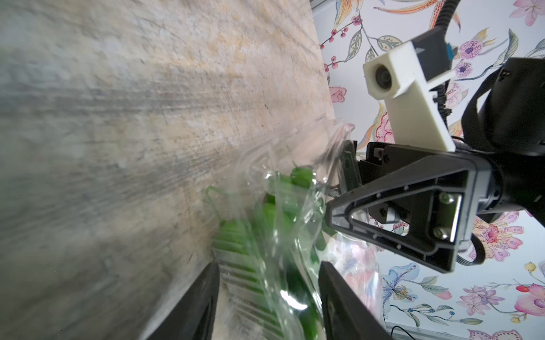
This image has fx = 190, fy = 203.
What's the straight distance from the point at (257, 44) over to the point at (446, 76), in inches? 6.9 in
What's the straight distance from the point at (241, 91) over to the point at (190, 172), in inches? 3.6 in
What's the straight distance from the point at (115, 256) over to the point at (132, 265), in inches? 0.3 in
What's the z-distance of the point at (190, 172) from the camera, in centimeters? 11.6 cm
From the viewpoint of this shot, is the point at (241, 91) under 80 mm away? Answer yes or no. no
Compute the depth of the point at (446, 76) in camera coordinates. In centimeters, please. 13.0 cm
